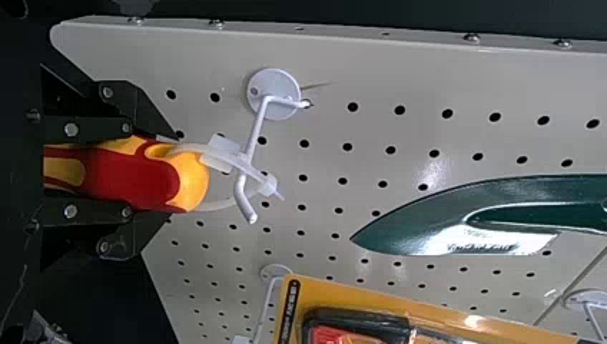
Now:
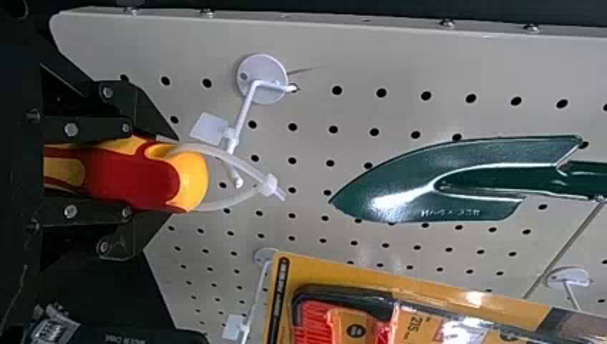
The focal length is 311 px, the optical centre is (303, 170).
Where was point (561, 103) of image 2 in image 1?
[592, 123]
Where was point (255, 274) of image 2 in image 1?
[261, 290]
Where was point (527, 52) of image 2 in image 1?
[558, 69]
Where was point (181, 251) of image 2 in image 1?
[184, 266]
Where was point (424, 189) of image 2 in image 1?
[454, 225]
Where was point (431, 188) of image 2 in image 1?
[462, 223]
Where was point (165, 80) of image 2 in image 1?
[170, 94]
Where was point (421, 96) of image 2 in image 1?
[442, 114]
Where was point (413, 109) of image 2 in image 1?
[432, 128]
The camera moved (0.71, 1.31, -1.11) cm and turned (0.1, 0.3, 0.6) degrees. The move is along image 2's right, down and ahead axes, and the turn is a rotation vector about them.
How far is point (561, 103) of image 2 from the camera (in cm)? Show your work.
In image 1: (592, 123)
Lens distortion: small
With the camera's turn undone = (592, 123) rotated by (-0.1, -0.3, -0.6) degrees = (588, 121)
Parallax in x = 588 - 561 = 27 px
Pixels from centre = 588 - 303 = 285 px
Depth = (focal length * move right - pixels from centre * move ahead) / parallax = (311 * 0.71 - 285 * (-1.11)) / 27 = (220.81 - (-316.35)) / 27 = 537.16 / 27 = 19.9 cm
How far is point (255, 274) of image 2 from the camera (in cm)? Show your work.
In image 1: (261, 290)
Lens distortion: small
With the camera's turn undone = (261, 290) rotated by (-0.1, -0.3, -0.6) degrees = (261, 291)
Parallax in y = 291 - 274 = 17 px
Pixels from centre = 291 - 170 = 121 px
Depth = (focal length * move down - pixels from centre * move ahead) / parallax = (311 * 1.31 - 121 * (-1.11)) / 17 = (407.41 - (-134.31)) / 17 = 541.72 / 17 = 31.9 cm
